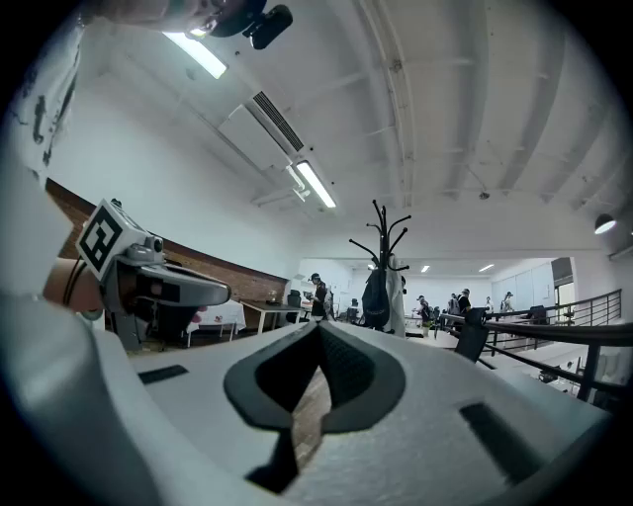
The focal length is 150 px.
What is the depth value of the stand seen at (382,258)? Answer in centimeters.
I'd estimate 79.1 centimeters.
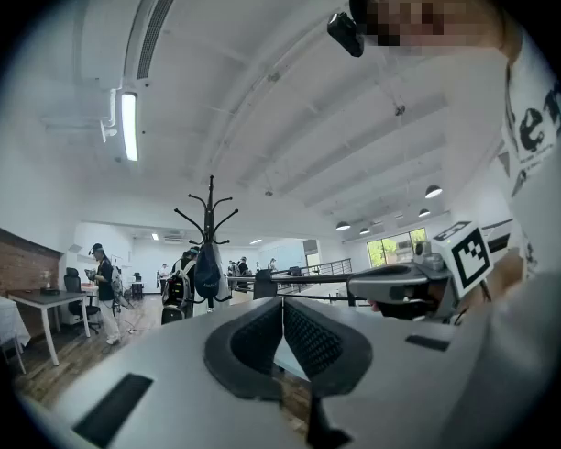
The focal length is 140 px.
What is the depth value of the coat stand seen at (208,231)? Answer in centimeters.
I'd estimate 74.5 centimeters.
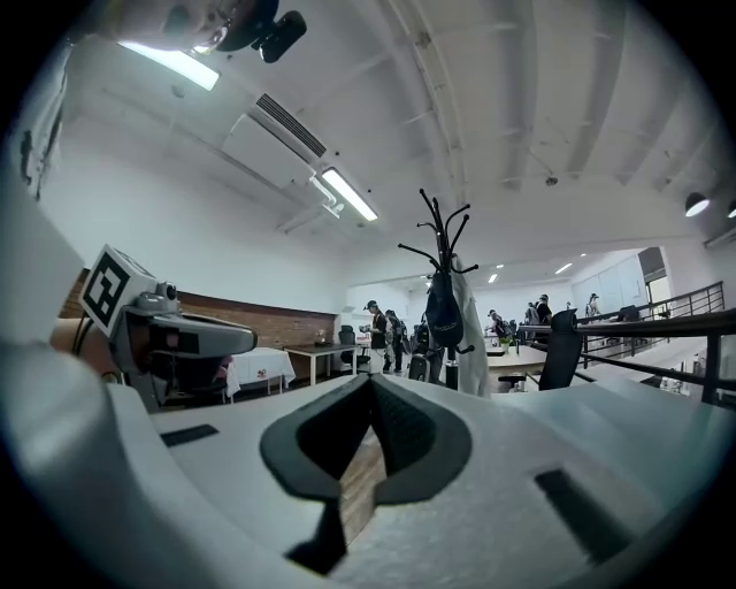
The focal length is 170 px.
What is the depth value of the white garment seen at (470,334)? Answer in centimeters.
I'd estimate 69.8 centimeters.
